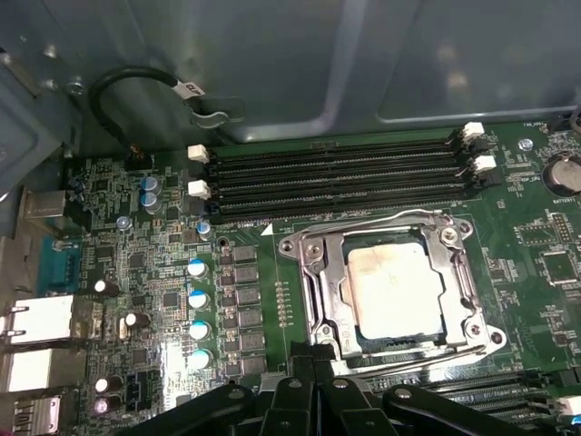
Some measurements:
Question: How far from the camera would you say the point at <427, 277> is?
Options: 41mm | 175mm | 361mm | 85mm
Answer: 175mm

Question: What distance is the point at <45, 381> from the camera at?
Options: 71mm | 135mm
Answer: 135mm

Question: How far is the cpu at <397, 286> from me, looking through this camera?
Options: 54mm | 172mm | 97mm | 30mm
Answer: 172mm

